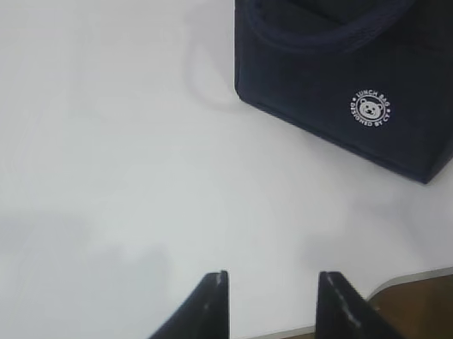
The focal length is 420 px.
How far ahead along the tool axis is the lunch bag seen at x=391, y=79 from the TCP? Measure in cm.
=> Roughly 19.0 cm
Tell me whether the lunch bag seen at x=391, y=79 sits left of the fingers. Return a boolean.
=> False
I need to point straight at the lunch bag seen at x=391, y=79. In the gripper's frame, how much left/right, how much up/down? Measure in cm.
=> 7.9 cm to the right, 4.6 cm up
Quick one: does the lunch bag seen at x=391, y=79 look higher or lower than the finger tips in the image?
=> Higher
